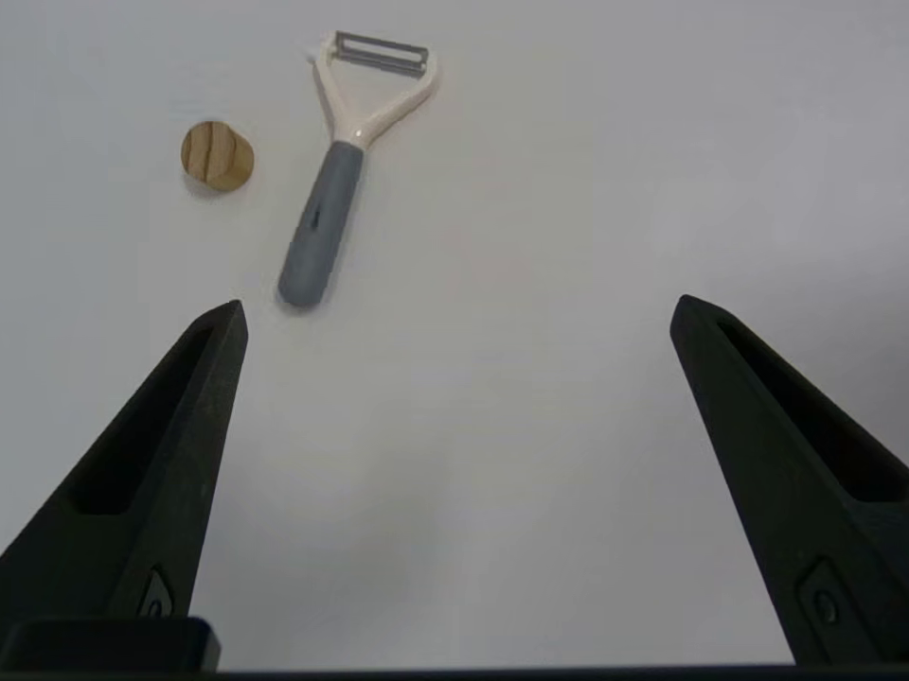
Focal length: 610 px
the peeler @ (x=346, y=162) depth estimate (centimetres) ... 30.5
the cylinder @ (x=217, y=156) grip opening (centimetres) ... 3.8
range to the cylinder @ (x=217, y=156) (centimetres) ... 31.4
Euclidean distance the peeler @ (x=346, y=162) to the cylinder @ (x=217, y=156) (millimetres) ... 69
